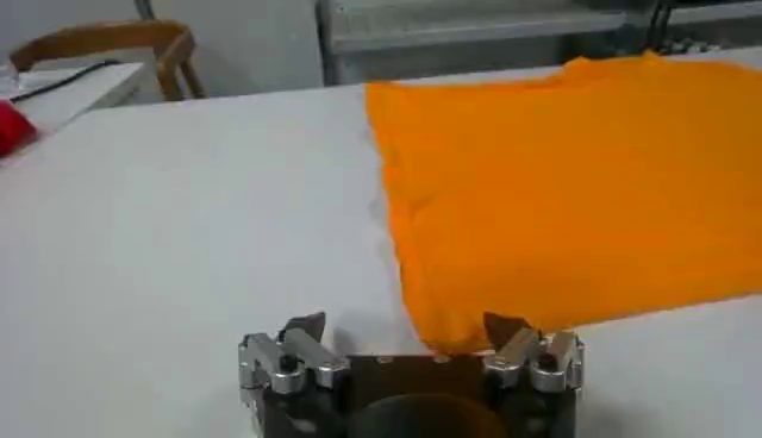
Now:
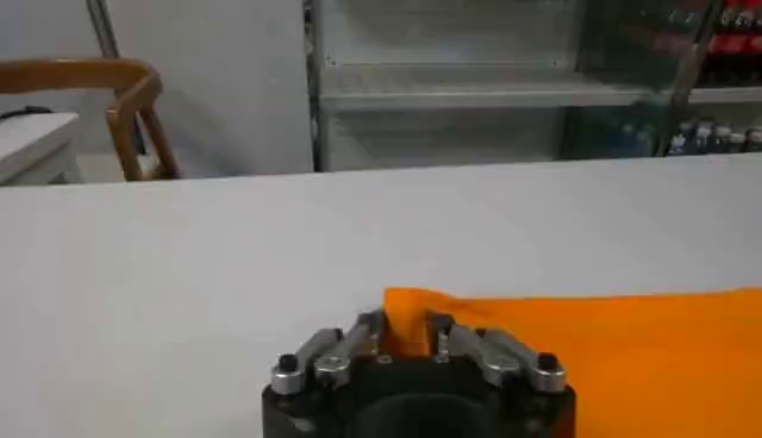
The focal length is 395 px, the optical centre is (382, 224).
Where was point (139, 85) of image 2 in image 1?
[176, 42]
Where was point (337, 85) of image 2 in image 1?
[345, 30]
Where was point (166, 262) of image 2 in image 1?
[224, 137]
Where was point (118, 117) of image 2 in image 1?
[164, 68]
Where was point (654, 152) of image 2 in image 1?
hidden
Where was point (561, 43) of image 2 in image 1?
out of view
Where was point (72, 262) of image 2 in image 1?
[171, 140]
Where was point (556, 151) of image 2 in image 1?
hidden
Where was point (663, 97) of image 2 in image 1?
[647, 18]
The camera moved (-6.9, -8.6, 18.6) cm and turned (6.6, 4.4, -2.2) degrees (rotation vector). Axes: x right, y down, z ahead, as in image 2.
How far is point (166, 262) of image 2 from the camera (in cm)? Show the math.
Same point in image 1: (224, 137)
Lens distortion: small
Without the rotation = (224, 137) rotated by (-6.6, -4.4, 2.2) degrees = (194, 175)
Shift in y = 175 − 262 = -87 px
Pixels from centre = 175 − 224 = -49 px
Depth = (focal length × move down − pixels from centre × move ahead) / shift = (395 × (-8.6) − (-49) × 18.6) / (-87) = (-3397 − (-911.4)) / (-87) = -2485.6 / (-87) = 28.6 cm
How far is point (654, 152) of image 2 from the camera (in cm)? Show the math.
Same point in image 1: hidden, so can't triangulate
Estimated depth ≈ 110.9 cm
